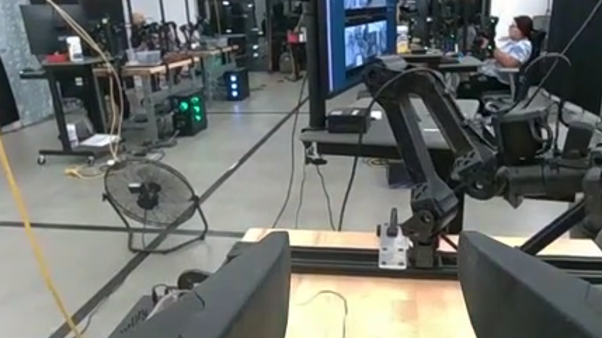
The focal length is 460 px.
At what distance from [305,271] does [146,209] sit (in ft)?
7.010

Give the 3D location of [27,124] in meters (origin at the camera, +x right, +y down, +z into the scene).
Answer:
(-3.232, -0.532, 5.520)

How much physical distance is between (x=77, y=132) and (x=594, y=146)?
16.185 feet

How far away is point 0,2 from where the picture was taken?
5.089 metres

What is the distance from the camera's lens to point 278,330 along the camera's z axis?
3.66 inches

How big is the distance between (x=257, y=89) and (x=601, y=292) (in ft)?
21.964

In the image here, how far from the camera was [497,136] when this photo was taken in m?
0.690

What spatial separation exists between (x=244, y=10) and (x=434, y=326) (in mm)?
5823

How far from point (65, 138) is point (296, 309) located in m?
4.514

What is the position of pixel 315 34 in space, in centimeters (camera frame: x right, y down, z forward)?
(3.8, -35.2, 118.4)

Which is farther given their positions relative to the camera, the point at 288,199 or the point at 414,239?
the point at 288,199

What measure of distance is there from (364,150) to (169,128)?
4454 millimetres

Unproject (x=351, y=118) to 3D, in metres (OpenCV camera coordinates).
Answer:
(0.146, -0.144, 1.293)

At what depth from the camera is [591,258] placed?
0.818 m

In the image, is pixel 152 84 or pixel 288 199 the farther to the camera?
pixel 152 84

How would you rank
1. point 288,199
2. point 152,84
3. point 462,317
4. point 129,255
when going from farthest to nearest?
point 152,84, point 288,199, point 129,255, point 462,317

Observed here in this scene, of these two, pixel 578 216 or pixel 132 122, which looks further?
pixel 132 122

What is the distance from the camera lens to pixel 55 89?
444.4 centimetres

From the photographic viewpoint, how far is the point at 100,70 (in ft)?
15.226

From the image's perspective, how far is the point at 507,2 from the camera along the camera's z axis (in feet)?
16.368

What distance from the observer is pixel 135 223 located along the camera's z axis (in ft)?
10.125

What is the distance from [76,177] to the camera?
4.156 metres

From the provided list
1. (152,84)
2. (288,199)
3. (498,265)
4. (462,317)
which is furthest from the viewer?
(152,84)
